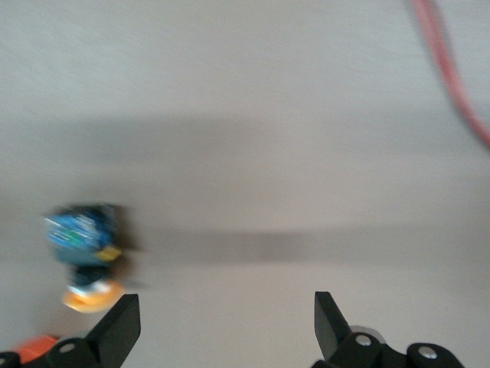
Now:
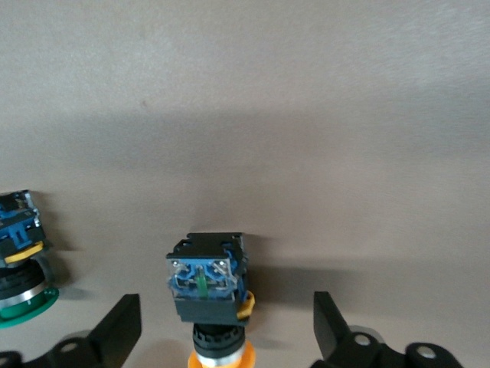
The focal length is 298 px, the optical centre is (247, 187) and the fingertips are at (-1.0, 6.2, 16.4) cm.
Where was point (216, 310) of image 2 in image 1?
[85, 255]
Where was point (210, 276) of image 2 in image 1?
[80, 231]
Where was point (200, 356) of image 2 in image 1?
[76, 290]
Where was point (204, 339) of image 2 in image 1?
[79, 277]
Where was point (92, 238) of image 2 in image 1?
out of view
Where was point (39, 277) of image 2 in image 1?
out of view
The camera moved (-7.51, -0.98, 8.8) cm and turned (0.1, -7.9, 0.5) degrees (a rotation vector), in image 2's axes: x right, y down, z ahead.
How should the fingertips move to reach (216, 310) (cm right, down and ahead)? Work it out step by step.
Match in image 1: (85, 255)
Lens distortion: small
Corrected for the turn = (85, 255) rotated by (-0.1, 7.9, -0.5) degrees = (135, 253)
Disparity in x = 135 - 216 = -81 px
Pixels from centre = 135 - 247 = -112 px
Depth = (focal length * move right - pixels from centre * move ahead) / disparity = (298 * (-7.51) - (-112) * 8.8) / (-81) = (-2237.98 - (-985.6)) / (-81) = -1252.38 / (-81) = 15.5 cm
Right of the camera = (x - centre x) * depth / focal length = (216 - 247) * 15.5 / 298 = -1.6 cm
Down from the camera = (y - centre y) * depth / focal length = (310 - 187) * 15.5 / 298 = 6.4 cm
Offset = (right, down, depth) - fingertips = (-1.6, 6.4, 15.5) - (-1.0, 6.2, 16.4) = (-0.6, 0.2, -0.9) cm
Between the fingers? yes
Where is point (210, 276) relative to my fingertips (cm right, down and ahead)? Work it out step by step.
Match in image 1: (80, 231)
Lens distortion: small
Corrected for the turn = (80, 231) rotated by (-0.1, 7.9, -0.5) degrees = (131, 230)
Disparity in x = 131 - 210 = -79 px
Pixels from centre = 131 - 247 = -116 px
Depth = (focal length * move right - pixels from centre * move ahead) / disparity = (298 * (-7.51) - (-116) * 8.8) / (-79) = (-2237.98 - (-1020.8)) / (-79) = -1217.18 / (-79) = 15.4 cm
Right of the camera = (x - centre x) * depth / focal length = (210 - 247) * 15.4 / 298 = -1.9 cm
Down from the camera = (y - centre y) * depth / focal length = (276 - 187) * 15.4 / 298 = 4.6 cm
Offset = (right, down, depth) - fingertips = (-1.9, 4.6, 15.4) - (-1.0, 6.2, 16.4) = (-0.9, -1.6, -1.0) cm
Between the fingers? maybe
